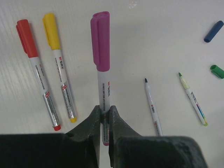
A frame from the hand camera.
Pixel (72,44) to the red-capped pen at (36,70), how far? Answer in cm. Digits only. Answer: 5.5
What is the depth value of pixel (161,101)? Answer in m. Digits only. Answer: 0.238
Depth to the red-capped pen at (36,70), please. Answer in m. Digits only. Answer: 0.162
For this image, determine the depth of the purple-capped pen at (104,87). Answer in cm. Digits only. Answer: 11.4
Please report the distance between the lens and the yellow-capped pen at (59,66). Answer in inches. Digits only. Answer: 6.7
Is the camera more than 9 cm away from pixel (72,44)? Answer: yes
